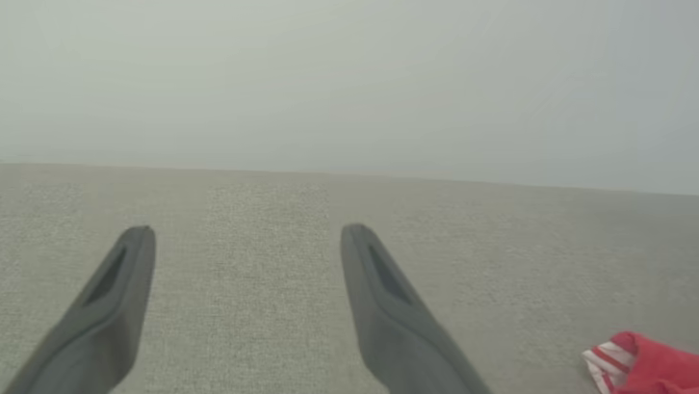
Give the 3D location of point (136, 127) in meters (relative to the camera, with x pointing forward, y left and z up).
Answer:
(0.602, 0.287, 0.096)

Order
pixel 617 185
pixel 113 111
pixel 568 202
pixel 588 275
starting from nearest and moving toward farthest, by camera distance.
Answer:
pixel 588 275
pixel 568 202
pixel 113 111
pixel 617 185

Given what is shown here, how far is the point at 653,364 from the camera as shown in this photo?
270mm

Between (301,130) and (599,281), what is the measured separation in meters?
0.40

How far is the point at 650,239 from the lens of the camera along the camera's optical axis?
43.6 cm

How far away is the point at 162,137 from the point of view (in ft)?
2.01

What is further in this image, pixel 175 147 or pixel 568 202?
pixel 175 147

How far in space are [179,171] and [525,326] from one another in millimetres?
315

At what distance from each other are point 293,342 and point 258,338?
20mm

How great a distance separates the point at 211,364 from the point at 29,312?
113 millimetres

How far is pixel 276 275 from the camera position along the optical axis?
0.31 m

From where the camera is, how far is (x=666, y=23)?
2.155 ft

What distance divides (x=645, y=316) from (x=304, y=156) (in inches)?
17.06

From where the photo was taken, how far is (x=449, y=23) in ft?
1.99

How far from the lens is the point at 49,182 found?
382 mm

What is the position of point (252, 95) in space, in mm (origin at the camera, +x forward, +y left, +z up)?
(607, 126, 133)

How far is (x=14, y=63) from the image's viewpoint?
53.5 cm

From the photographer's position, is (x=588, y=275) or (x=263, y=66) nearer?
(x=588, y=275)

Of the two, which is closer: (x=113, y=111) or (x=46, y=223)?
(x=46, y=223)

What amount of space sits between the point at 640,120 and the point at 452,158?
0.26 m

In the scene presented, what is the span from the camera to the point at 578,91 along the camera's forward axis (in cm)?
68.3

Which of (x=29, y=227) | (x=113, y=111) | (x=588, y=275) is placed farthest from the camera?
(x=113, y=111)

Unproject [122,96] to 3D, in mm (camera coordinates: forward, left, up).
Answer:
(579, 295, 133)
